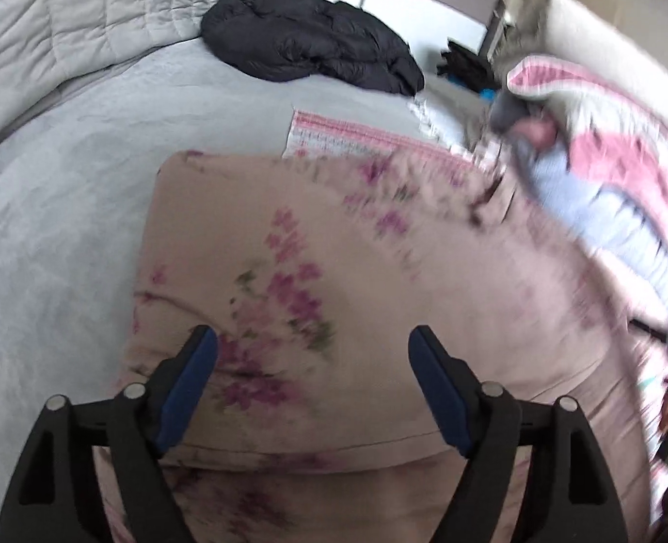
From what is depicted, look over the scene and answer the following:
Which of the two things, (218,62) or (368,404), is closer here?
(368,404)

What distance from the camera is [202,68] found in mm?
435

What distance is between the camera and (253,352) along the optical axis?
12.6 cm

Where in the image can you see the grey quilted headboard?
[56, 9]

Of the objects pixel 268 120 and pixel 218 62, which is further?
pixel 218 62

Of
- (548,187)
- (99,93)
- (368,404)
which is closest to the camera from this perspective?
(368,404)

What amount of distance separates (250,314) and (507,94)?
0.661 meters

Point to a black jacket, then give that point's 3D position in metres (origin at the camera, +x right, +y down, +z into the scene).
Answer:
(313,40), at (-0.032, -0.444, 0.448)

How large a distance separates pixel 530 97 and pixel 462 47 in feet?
3.971

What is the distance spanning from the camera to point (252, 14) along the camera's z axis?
470 millimetres

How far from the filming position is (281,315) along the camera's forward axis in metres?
0.142

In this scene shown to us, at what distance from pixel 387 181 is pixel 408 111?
39.2 centimetres

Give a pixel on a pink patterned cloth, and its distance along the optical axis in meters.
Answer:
(348,134), 0.390 meters

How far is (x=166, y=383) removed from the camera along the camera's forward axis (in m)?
0.070

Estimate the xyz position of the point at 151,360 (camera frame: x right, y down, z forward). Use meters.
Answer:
(-0.075, 0.038, 0.103)

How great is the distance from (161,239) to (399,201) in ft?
0.687

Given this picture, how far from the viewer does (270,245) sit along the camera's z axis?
0.165 meters

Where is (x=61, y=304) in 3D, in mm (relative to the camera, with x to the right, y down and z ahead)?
(-183, 25, 138)

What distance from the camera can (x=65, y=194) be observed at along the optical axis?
186 millimetres

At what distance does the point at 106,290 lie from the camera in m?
0.158

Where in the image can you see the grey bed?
[56, 199]
